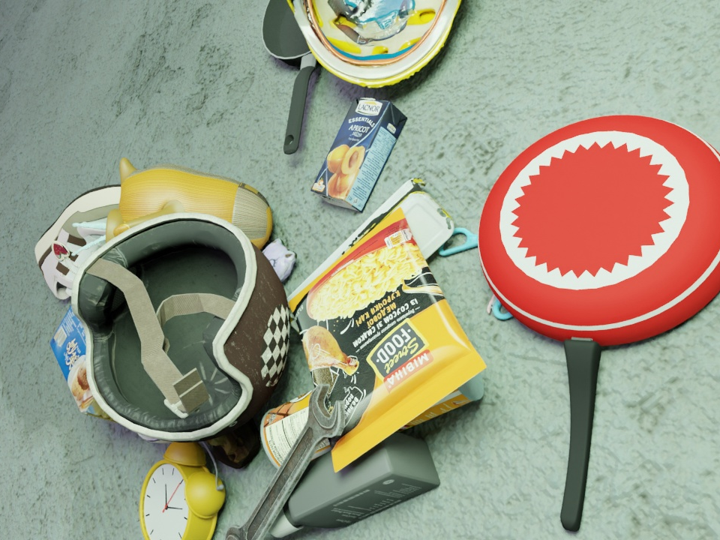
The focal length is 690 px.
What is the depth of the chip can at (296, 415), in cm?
67.5
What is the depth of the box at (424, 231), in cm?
75.1
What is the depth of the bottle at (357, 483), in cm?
66.0
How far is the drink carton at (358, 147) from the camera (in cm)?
82.5
